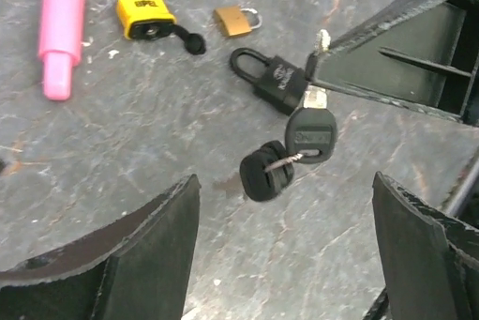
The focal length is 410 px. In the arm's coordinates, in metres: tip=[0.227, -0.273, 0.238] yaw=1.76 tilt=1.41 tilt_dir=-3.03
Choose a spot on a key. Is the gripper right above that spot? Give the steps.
Key: at (312, 132)
Spot straight below the gripper: (167, 281)
Error right in the image ≈ 0.025 m
Error up in the image ≈ 0.041 m
Image right, in the arm's axes = (cos(yaw), sin(yaw)) = (cos(1.76), sin(1.76)) = (-0.188, 0.982)
Image up, in the arm's axes = (-sin(yaw), cos(yaw)) = (-0.982, -0.188)
Move = error right × image right + error up × image up = 0.025 × (-0.188, 0.982) + 0.041 × (-0.982, -0.188) = (-0.045, 0.017) m
New position = tip + move = (0.227, -0.273) + (-0.045, 0.017) = (0.182, -0.256) m
Length of the move = √((-0.045)² + 0.017²) = 0.048 m
Lined up (within 0.02 m)? 0.048 ≥ 0.02, so no
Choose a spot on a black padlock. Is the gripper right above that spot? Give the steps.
Black padlock: at (275, 77)
Spot straight below the gripper: (167, 281)
Error right in the image ≈ 0.076 m
Error up in the image ≈ 0.207 m
Image right, in the arm's axes = (cos(yaw), sin(yaw)) = (cos(1.76), sin(1.76)) = (-0.188, 0.982)
Image up, in the arm's axes = (-sin(yaw), cos(yaw)) = (-0.982, -0.188)
Move = error right × image right + error up × image up = 0.076 × (-0.188, 0.982) + 0.207 × (-0.982, -0.188) = (-0.218, 0.036) m
New position = tip + move = (0.227, -0.273) + (-0.218, 0.036) = (0.009, -0.237) m
Length of the move = √((-0.218)² + 0.036²) = 0.221 m
Lined up (within 0.02 m)? 0.221 ≥ 0.02, so no
